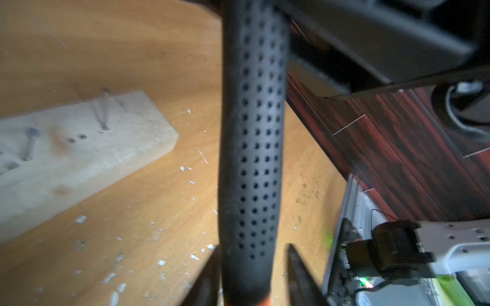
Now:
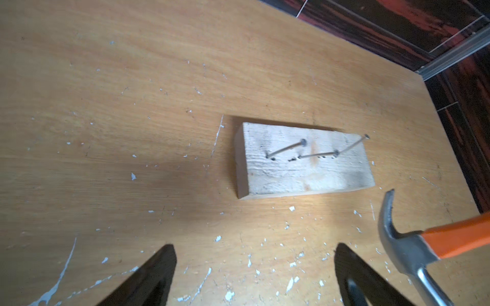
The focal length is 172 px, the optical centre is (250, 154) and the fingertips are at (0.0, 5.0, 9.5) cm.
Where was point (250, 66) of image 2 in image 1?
out of view
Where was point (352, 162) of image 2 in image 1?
[138, 124]
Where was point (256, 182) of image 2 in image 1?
out of view
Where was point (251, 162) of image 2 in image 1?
out of view
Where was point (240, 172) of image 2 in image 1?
out of view
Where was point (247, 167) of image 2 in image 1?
out of view
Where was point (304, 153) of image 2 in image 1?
[37, 148]
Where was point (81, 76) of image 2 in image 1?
out of view
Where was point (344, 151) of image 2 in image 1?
[120, 118]
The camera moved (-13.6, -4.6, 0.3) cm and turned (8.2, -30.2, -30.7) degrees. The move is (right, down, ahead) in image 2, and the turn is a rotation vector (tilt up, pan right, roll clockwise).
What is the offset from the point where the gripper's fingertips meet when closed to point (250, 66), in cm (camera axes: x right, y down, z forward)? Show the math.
Match in image 1: out of view, so can't triangulate
Depth ≈ 28.3 cm
Right of the camera ≈ 0.1 cm
Down from the camera ≈ -13.5 cm
From the fingertips = (right, down, depth) - fingertips = (0.1, -13.5, 28.3) - (0.0, 5.0, 9.5) = (0.1, -18.5, 18.8) cm
Between the fingers? no
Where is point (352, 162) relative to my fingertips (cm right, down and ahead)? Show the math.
Match in image 1: (138, 124)
Lens distortion: small
Without the rotation = (138, 124) rotated by (-8.2, 30.2, 30.7) degrees = (258, 128)
Disparity in x = 258 - 352 = -94 px
Pixels from centre = 258 - 250 = 8 px
Depth = (focal length × move right - pixels from centre × move ahead) / disparity = (172 × (-13.6) - 8 × 0.3) / (-94) = (-2339.2 - 2.4) / (-94) = -2341.6 / (-94) = 24.9 cm
Right of the camera = (x - centre x) × depth / focal length = (352 - 250) × 24.9 / 172 = 14.8 cm
Down from the camera = (y - centre y) × depth / focal length = (162 - 154) × 24.9 / 172 = 1.2 cm
From the fingertips = (right, down, depth) - fingertips = (14.8, 1.2, 24.9) - (0.0, 5.0, 9.5) = (14.8, -3.8, 15.4) cm
Between the fingers? no
